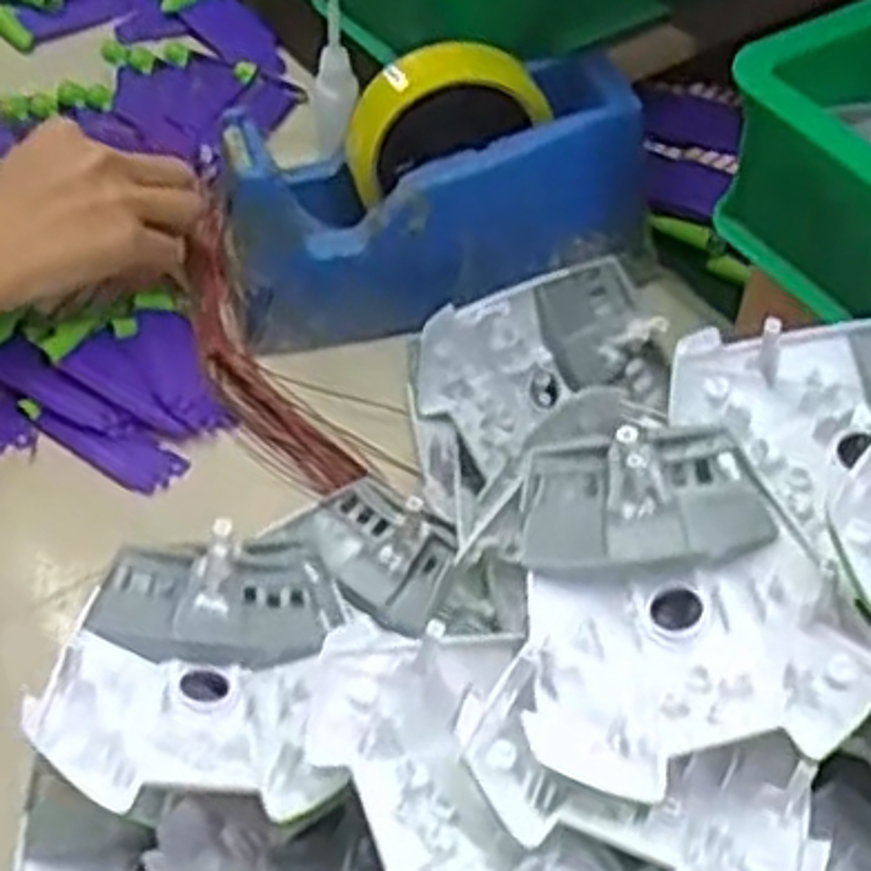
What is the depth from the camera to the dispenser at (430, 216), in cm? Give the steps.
Opposite edges: (233, 245), (644, 165)
Actual span parallel to the image plane ≈ 19.3 cm
Span in the image = √((644 - 233)² + (245 - 165)²) = 419 px
Focal length ≈ 1240 px
Depth = focal length × actual span / span in the image = 1240 × 19.3 / 419 = 57.1 cm
